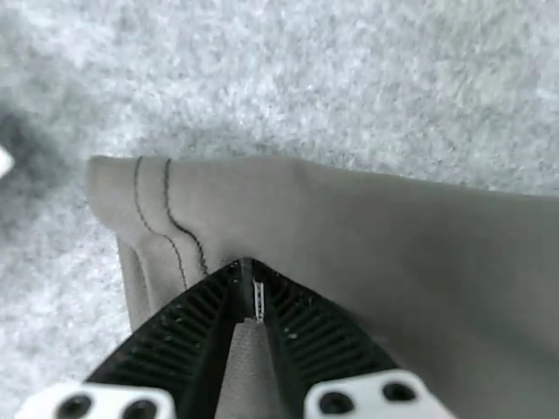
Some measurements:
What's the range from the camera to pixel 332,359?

3.4 in

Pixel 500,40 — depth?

4.3 in

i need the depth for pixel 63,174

4.4 in

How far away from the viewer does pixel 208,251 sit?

4.6 in

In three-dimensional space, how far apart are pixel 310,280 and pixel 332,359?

1.4 in

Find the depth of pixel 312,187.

4.4 in

